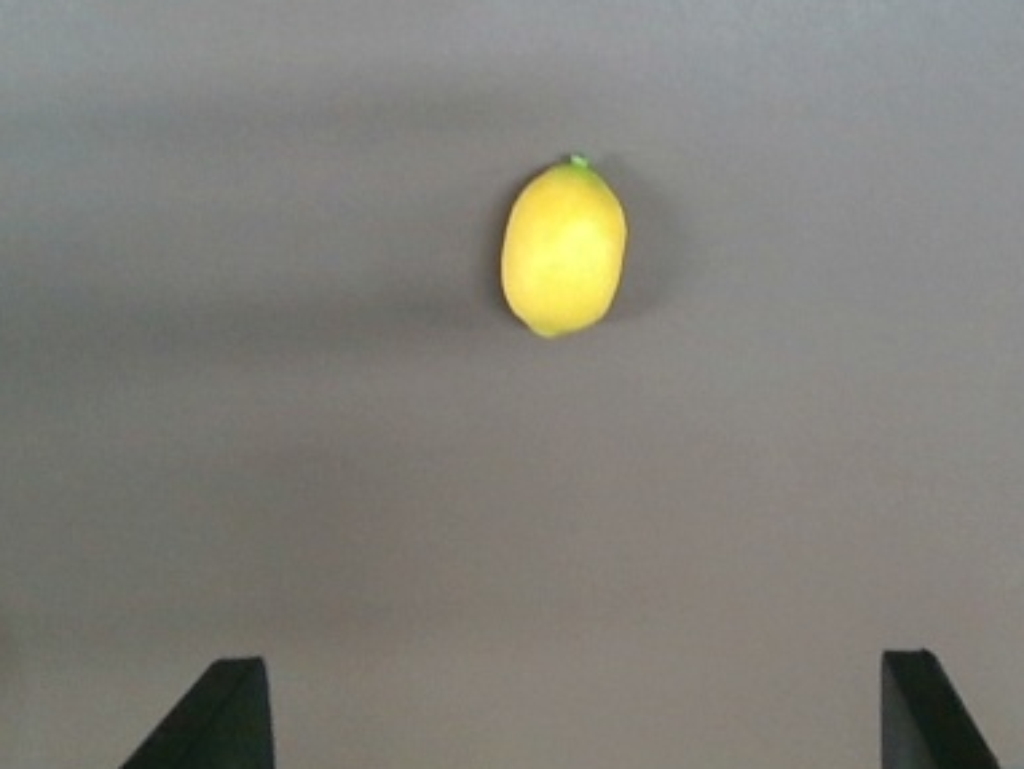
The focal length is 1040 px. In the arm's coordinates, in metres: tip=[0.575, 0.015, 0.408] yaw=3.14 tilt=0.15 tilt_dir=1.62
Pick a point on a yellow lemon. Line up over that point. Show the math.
Yellow lemon: pixel (566, 234)
Where the gripper would land: (611, 222)
Gap right in the image ≈ -0.022 m
Gap up in the image ≈ -0.004 m
Image right, in the arm's axes = (cos(yaw), sin(yaw)) = (cos(3.14), sin(3.14)) = (-1.000, 0.002)
Image up, in the arm's axes = (-sin(yaw), cos(yaw)) = (-0.002, -1.000)
Move = gap right × image right + gap up × image up = -0.022 × (-1.000, 0.002) + (-0.004) × (-0.002, -1.000) = (0.022, 0.004) m
Goal = tip + move = (0.575, 0.015) + (0.022, 0.004) = (0.597, 0.019) m
Distance to move = √(0.022² + 0.004²) = 0.022 m
Lined up already (within 0.02 m)? 0.022 ≥ 0.02, so no
